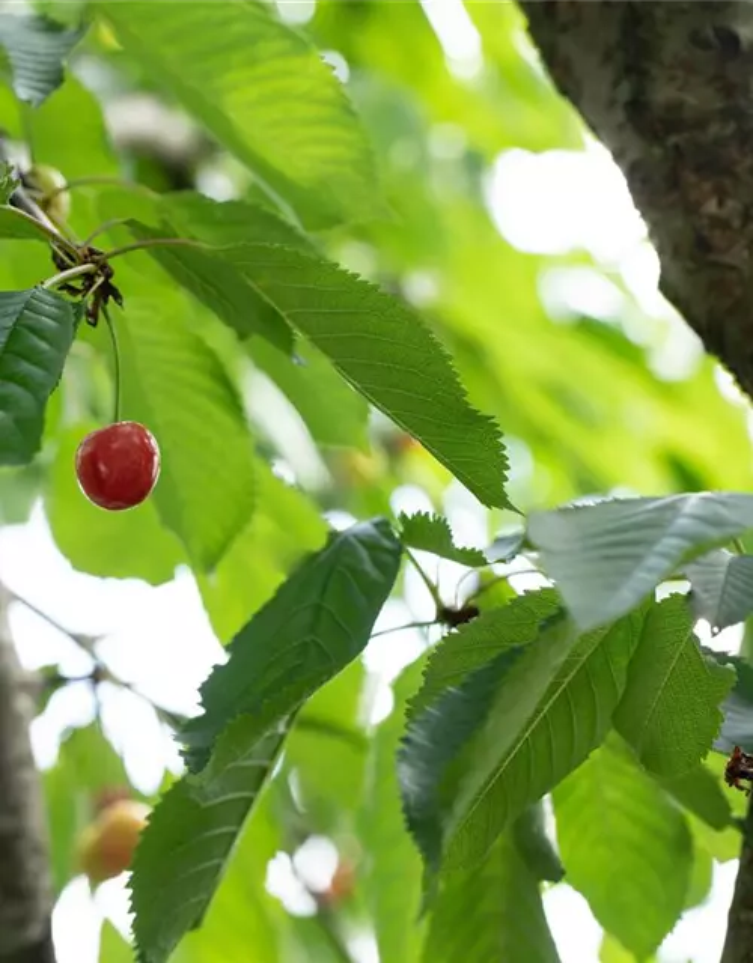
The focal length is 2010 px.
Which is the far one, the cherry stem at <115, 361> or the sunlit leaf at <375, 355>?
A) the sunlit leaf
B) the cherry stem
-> B)
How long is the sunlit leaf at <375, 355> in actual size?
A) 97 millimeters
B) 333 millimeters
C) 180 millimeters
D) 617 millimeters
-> A)
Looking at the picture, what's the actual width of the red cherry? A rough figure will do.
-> 20 millimeters
